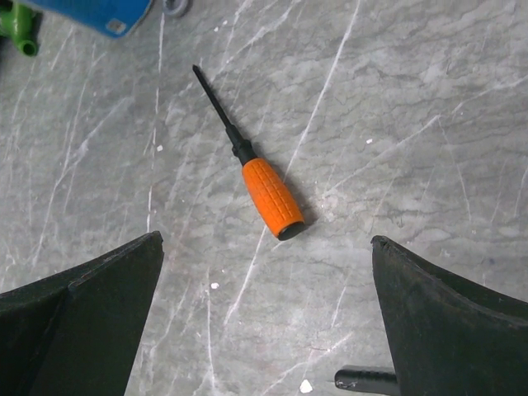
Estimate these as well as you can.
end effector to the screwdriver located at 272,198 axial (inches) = 3
